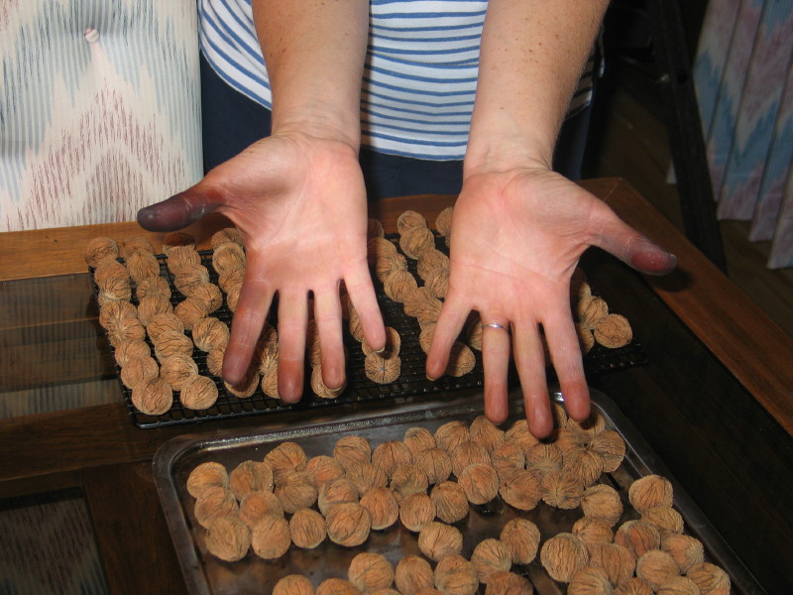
Could you tell me whether the walnut at pixel 563,556 would fit into a gap 1.3 cm wide? Answer in JSON.
Answer: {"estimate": false}
distance camera the walnut at pixel 563,556
(in cm) Answer in JSON.
Answer: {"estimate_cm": 74}
